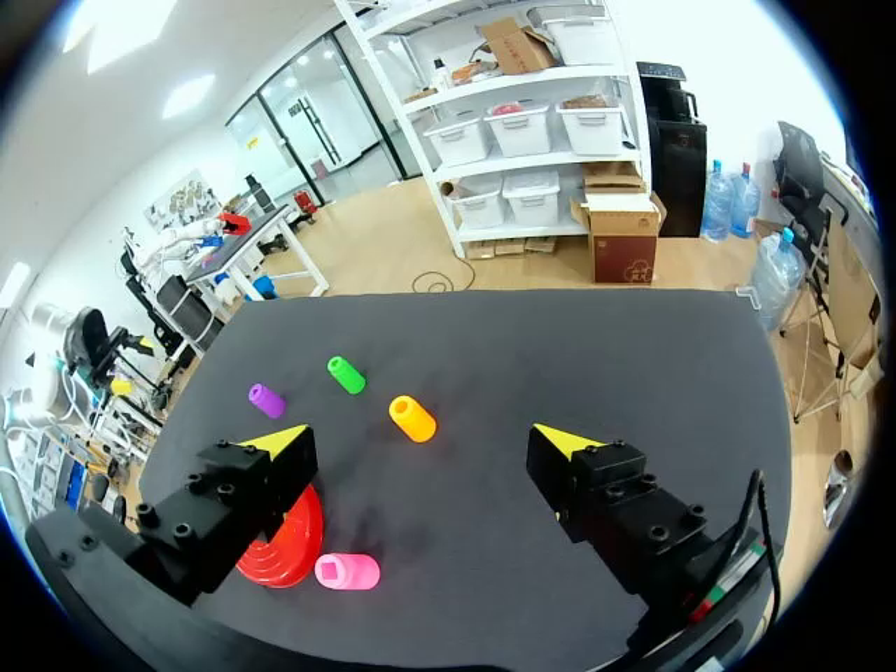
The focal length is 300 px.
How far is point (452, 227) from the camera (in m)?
1.785
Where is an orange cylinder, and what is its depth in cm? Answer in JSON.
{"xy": [415, 420], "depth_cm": 29.1}
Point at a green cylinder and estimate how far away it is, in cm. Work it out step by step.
Pixel: (340, 367)
Edges: (330, 359), (361, 390)
Apparent span = √((361 - 330)² + (390 - 359)²) = 44 px
True span ≈ 5.9 cm
Distance from the camera = focal length · true span / apparent span = 300 · 5.9 / 44 = 40.2 cm
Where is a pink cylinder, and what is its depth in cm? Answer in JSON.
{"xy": [338, 570], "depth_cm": 17.8}
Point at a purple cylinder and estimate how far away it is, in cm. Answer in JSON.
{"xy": [272, 405], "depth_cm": 40.2}
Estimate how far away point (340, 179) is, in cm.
362.7
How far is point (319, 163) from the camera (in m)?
3.454
